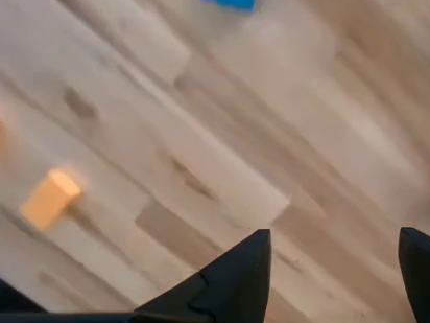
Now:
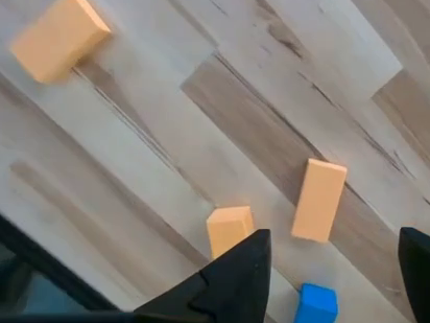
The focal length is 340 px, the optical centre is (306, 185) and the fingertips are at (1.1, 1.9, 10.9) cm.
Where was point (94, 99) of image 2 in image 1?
[80, 232]
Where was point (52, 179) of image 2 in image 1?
[64, 283]
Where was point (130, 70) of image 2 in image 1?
[100, 213]
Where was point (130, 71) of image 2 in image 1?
[100, 214]
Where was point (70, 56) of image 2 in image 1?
[59, 213]
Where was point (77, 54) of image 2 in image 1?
[65, 207]
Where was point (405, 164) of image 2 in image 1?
[307, 269]
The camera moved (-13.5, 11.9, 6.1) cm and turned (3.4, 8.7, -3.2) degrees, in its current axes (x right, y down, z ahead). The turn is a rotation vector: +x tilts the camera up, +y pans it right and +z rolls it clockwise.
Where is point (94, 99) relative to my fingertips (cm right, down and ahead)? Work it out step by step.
Same point in image 1: (80, 232)
Lens distortion: small
With the camera's turn undone = (80, 232) rotated by (-3.4, -8.7, 3.2) degrees = (-10, 244)
Shift in y = 244 - 99 = 145 px
Pixels from centre = 244 - 185 = 59 px
Depth = (focal length * move down - pixels from centre * move ahead) / shift = (340 * 11.9 - 59 * 6.1) / 145 = (4046 - 359.9) / 145 = 3686.1 / 145 = 25.4 cm
Right of the camera: about -16.0 cm
Down from the camera: about -6.4 cm
Offset = (right, down, depth) - fingertips = (-16.0, -6.4, 25.4) - (1.1, 1.9, 10.9) = (-17.1, -8.3, 14.5) cm
Would closing now pinch that exact spot? no
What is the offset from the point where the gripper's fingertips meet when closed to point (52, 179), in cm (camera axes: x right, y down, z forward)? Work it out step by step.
Same point in image 1: (64, 283)
Lens distortion: small
With the camera's turn undone = (64, 283) rotated by (-3.4, -8.7, 3.2) degrees = (-37, 303)
Shift in y = 303 - 179 = 124 px
Pixels from centre = 303 - 185 = 118 px
Depth = (focal length * move down - pixels from centre * move ahead) / shift = (340 * 11.9 - 118 * 6.1) / 124 = (4046 - 719.8) / 124 = 3326.2 / 124 = 26.8 cm
Right of the camera: about -20.2 cm
Down from the camera: about -0.5 cm
Offset = (right, down, depth) - fingertips = (-20.2, -0.5, 26.8) - (1.1, 1.9, 10.9) = (-21.3, -2.4, 15.9) cm
Would closing now pinch that exact spot? no
